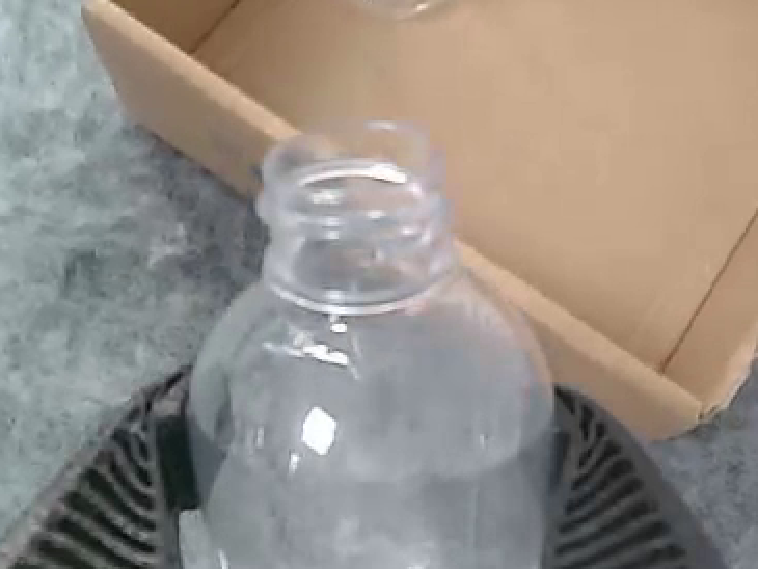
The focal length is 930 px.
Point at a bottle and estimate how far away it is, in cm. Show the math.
Position in the image: (370, 399)
Opposite edges: (192, 435), (551, 435)
Span in the image = 551 - 192 = 359 px
Physical span: about 4.5 cm
Depth = focal length * physical span / span in the image = 930 * 4.5 / 359 = 11.7 cm
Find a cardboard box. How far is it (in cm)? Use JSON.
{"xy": [661, 71], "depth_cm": 27.3}
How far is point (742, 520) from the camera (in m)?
0.233
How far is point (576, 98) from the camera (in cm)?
26.8
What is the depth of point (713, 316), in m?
0.228
